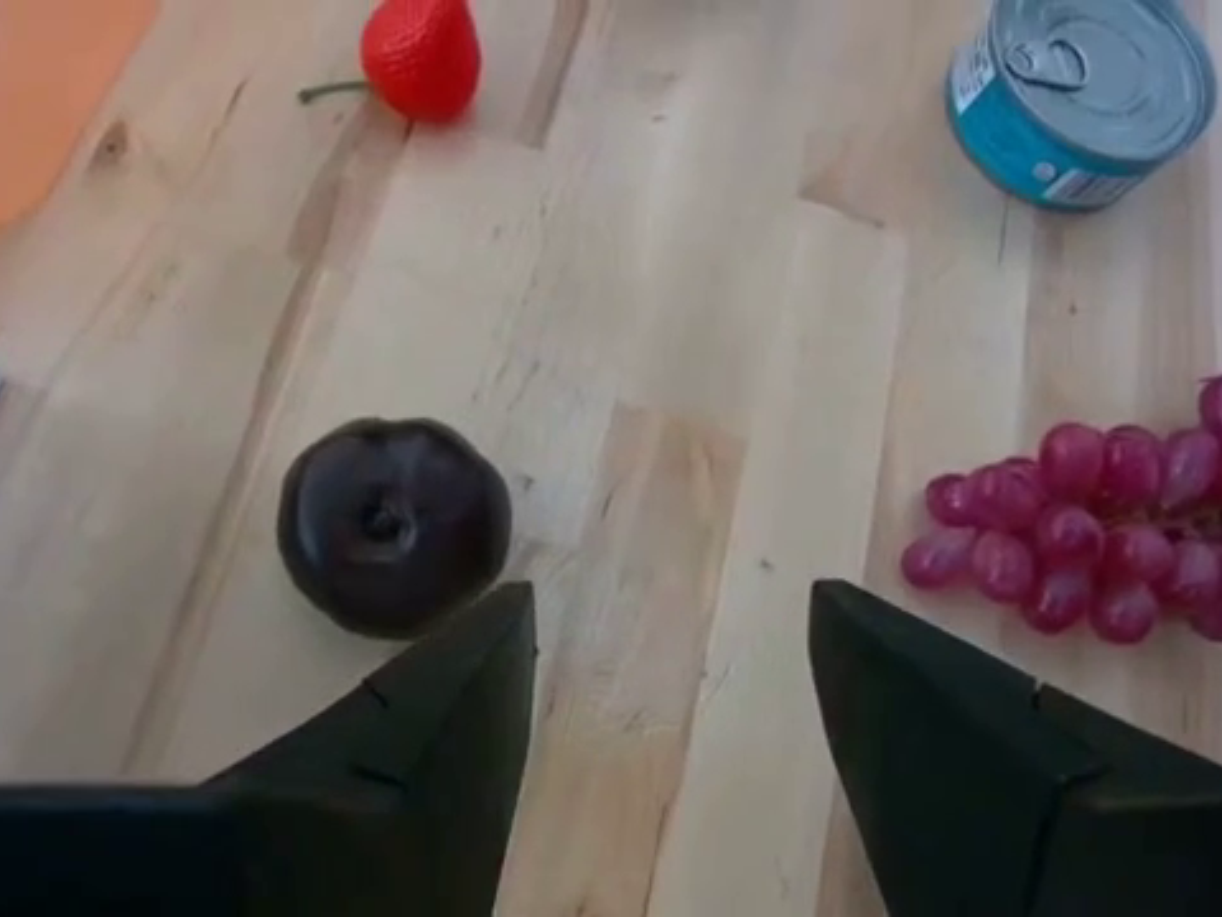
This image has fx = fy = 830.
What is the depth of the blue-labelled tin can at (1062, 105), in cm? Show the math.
Real size ≈ 9.0 cm
Edge pixels: (948, 105), (1215, 105)
Apparent size = 1215 − 948 = 267 px
Depth = focal length × real size / apparent size = 830 × 9.0 / 267 = 28.0 cm
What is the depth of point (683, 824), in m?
0.224
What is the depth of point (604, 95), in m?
0.287
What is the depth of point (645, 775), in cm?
22.6
